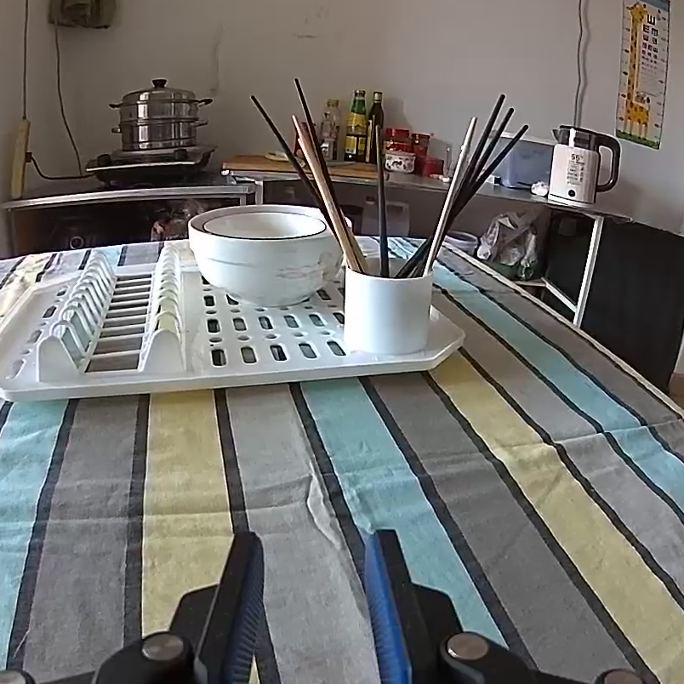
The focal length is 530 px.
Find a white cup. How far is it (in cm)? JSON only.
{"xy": [387, 320], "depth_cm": 38.1}
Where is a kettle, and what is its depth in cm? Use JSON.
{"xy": [576, 158], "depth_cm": 122.9}
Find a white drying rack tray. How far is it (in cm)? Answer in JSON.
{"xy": [94, 331], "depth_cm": 41.5}
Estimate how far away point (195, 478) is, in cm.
27.8
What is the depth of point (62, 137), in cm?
146.2
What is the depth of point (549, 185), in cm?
135.8
